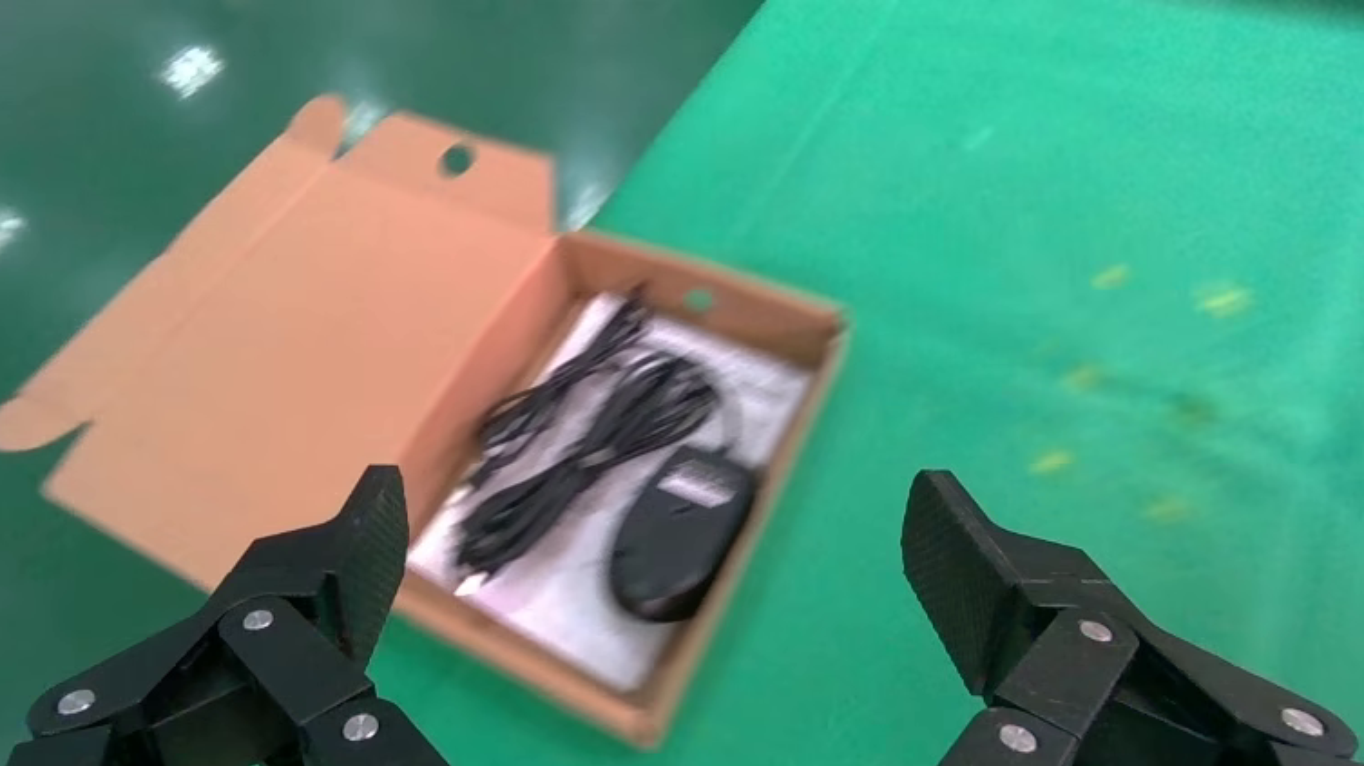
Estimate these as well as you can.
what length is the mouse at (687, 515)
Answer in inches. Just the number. 3.7
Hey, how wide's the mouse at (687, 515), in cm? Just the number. 5.3
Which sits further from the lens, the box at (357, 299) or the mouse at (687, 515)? box
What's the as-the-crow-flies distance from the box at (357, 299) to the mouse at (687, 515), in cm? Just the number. 24.1
